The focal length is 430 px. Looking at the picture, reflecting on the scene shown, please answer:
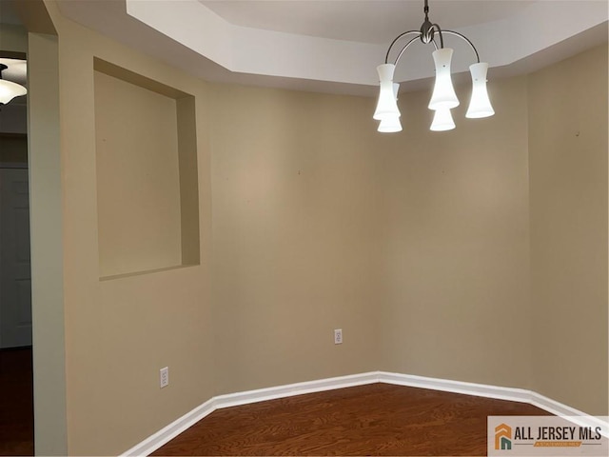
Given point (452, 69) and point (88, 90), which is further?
point (452, 69)

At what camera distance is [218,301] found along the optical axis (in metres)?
3.02

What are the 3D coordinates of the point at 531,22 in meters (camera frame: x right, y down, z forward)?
(1.41, -1.28, 2.64)

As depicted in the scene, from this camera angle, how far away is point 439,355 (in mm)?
3287

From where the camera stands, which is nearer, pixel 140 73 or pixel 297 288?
pixel 140 73

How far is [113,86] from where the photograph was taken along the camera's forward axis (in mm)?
2521

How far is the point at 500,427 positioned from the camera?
2650 millimetres

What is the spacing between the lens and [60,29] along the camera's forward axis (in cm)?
202

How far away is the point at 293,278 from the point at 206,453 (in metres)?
1.29

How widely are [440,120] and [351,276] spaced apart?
5.28 ft

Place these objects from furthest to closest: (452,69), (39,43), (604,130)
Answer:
(452,69), (604,130), (39,43)

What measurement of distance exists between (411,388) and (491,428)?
0.74 meters

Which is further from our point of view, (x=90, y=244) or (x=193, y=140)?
(x=193, y=140)

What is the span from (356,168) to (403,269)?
0.89 m

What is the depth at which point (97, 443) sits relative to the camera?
85.9 inches

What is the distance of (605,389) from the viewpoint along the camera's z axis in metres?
2.51

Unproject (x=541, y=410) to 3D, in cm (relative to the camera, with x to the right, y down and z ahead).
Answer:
(159, 122, 286)

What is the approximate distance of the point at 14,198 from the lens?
449cm

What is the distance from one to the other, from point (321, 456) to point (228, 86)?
2.46 meters

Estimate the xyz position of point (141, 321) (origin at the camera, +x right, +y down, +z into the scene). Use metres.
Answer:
(-0.94, 0.54, 2.46)

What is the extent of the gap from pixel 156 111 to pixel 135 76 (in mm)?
336

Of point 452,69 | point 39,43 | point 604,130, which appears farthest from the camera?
point 452,69

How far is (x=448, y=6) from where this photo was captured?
2.60 metres
